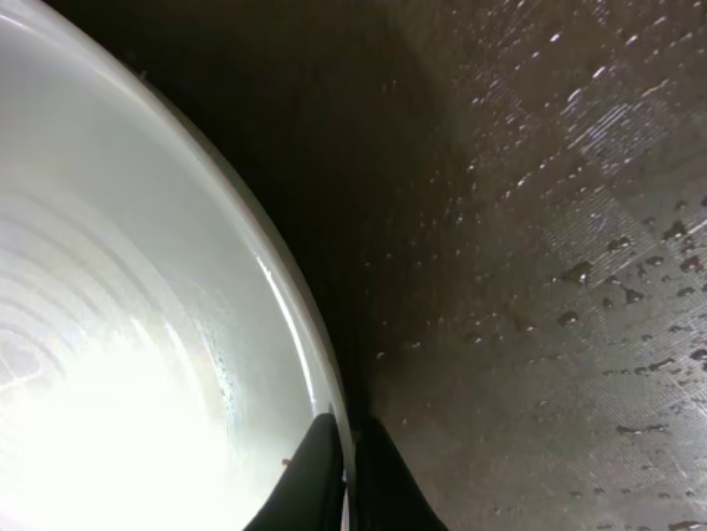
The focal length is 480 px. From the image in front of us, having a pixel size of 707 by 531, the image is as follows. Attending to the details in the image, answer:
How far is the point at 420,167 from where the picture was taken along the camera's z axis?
3.13 inches

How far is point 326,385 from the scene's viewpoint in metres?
0.097

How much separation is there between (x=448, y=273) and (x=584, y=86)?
0.118 feet

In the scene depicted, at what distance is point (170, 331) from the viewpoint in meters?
0.106

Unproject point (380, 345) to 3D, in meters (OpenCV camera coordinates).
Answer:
(0.005, 0.016, 0.093)

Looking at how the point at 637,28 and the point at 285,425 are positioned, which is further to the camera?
the point at 285,425

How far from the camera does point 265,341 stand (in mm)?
99

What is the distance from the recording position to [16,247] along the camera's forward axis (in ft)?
0.355

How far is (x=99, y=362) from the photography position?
0.113m

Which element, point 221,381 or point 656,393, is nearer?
point 656,393

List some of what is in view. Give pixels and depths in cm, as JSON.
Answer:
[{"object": "plate", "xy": [72, 339], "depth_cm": 11.3}]

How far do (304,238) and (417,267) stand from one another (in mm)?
22

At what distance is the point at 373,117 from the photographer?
7.8 centimetres

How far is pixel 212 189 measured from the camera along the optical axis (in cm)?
9.0

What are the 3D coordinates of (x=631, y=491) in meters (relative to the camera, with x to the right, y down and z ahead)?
(0.054, 0.044, 0.093)

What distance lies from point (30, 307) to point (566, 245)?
4.65 inches

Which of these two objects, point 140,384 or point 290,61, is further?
point 140,384

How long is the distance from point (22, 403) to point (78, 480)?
0.087 feet
